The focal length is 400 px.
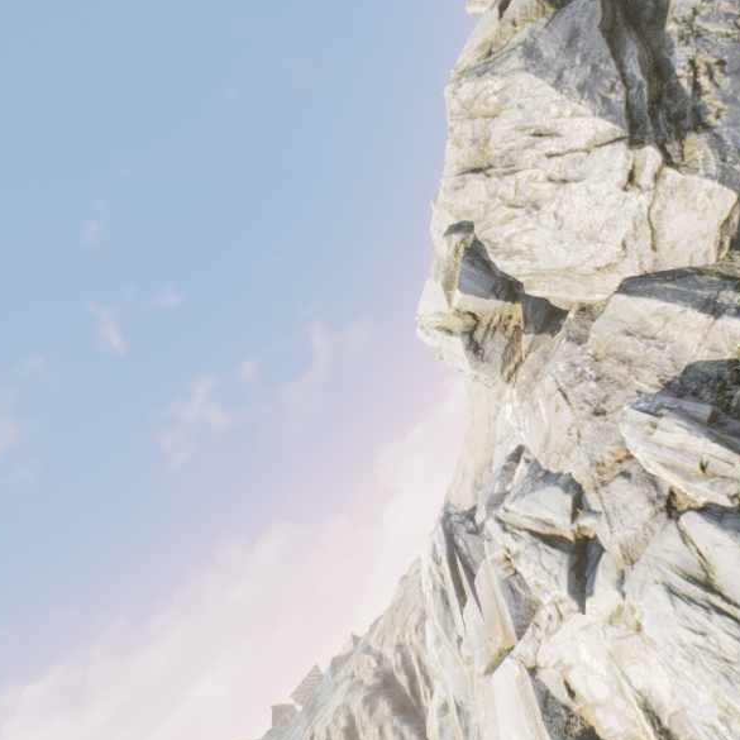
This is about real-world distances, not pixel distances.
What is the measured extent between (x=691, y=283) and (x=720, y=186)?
3227 mm

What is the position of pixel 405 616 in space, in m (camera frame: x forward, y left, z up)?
(39.08, -3.54, -23.45)

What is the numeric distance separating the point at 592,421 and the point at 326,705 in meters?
40.7

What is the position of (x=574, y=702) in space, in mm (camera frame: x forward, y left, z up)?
(13918, -7020, -11275)

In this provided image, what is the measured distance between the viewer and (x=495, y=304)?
71.9ft

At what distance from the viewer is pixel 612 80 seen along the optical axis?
15025mm

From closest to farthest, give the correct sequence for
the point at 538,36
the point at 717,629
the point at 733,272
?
the point at 717,629 → the point at 733,272 → the point at 538,36

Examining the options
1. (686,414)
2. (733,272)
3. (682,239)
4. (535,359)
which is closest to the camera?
(686,414)

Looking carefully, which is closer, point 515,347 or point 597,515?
point 597,515

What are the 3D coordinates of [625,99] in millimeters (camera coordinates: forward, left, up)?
(14745, -9580, 10106)

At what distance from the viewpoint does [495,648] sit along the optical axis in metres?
18.4

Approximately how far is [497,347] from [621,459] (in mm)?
9910

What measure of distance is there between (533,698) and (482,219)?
2127 centimetres

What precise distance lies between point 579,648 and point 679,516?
6.06 meters

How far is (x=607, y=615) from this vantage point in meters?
13.8

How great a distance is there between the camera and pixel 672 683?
34.7 ft

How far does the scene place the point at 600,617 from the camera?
45.9 ft

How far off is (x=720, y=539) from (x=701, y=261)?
9.73 m

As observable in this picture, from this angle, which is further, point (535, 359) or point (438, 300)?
point (438, 300)

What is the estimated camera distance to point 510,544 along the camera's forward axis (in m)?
17.7

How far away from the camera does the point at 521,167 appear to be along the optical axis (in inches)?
714

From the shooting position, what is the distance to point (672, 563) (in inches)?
468

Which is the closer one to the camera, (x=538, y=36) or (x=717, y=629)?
(x=717, y=629)
